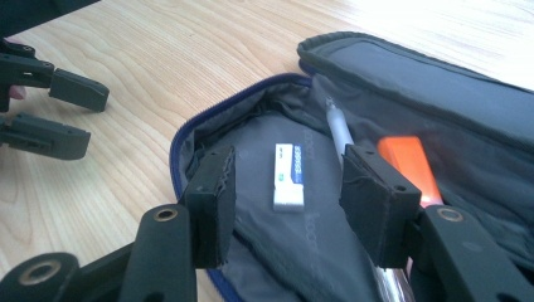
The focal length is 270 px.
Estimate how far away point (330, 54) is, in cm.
21.6
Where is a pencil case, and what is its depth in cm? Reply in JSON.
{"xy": [403, 93], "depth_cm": 17.2}
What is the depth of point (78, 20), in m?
0.346
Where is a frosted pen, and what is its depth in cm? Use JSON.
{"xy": [341, 136], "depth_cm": 17.7}
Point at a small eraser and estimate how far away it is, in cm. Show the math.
Pixel: (287, 199)
Edges: (275, 177), (302, 177)
Apparent span = 302 - 275 = 27 px
Actual span ~ 1.7 cm
Depth = focal length * actual span / apparent span = 270 * 1.7 / 27 = 17.0 cm
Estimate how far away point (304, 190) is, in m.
0.172
